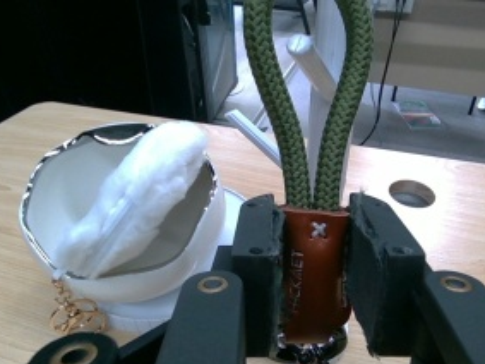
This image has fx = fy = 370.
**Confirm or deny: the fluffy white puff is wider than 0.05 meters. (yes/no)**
no

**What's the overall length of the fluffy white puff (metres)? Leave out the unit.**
0.111

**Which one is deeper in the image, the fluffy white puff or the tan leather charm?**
fluffy white puff

